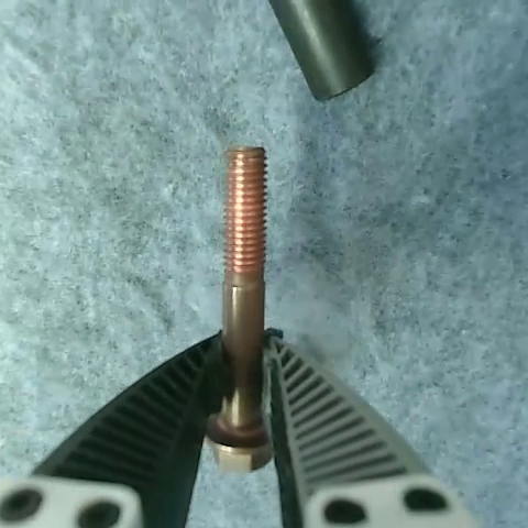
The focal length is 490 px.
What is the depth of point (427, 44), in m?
0.137
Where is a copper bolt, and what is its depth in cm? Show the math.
Position in the image: (235, 431)
Edge pixels: (234, 147), (239, 470)
Span in the image = sqrt((239 - 234)^2 + (470 - 147)^2) = 323 px
True span: about 7.9 cm
Distance from the camera = focal length * true span / span in the image = 490 * 7.9 / 323 = 12.0 cm
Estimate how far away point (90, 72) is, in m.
0.135
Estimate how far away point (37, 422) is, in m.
0.188
